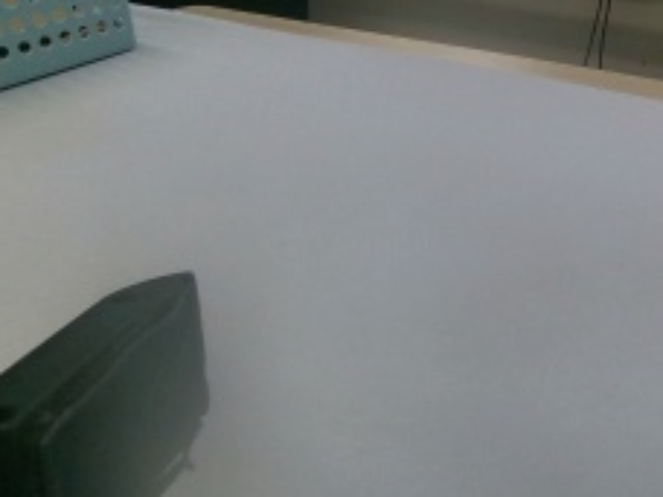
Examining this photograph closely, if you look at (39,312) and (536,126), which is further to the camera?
(536,126)

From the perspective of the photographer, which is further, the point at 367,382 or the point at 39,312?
the point at 39,312

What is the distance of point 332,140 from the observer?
0.36 m

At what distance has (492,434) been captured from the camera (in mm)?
180

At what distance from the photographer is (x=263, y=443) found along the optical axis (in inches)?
7.45

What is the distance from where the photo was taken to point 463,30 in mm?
1556

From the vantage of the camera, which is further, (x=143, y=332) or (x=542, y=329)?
(x=542, y=329)

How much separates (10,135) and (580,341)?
342 millimetres

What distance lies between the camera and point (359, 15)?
171.2 centimetres

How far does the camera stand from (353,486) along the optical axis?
172mm

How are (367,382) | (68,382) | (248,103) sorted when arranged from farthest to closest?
(248,103) > (367,382) > (68,382)

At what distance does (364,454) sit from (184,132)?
257 millimetres

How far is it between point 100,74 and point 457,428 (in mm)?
399

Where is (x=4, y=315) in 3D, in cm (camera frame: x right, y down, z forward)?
(-11.7, 2.5, 25.4)

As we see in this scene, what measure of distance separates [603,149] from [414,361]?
19.1 cm

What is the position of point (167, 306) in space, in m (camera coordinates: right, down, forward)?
(-0.019, 0.007, 0.082)

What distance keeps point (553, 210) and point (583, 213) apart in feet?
0.04

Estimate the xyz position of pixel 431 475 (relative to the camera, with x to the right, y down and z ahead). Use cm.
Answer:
(2.8, 6.3, 17.2)

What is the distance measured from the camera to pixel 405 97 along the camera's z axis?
0.41 meters

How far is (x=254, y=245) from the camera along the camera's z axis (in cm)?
27.7

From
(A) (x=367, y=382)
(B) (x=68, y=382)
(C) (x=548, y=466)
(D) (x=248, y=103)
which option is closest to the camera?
(B) (x=68, y=382)

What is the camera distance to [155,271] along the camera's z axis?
268 mm

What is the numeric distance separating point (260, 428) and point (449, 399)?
5.7 cm
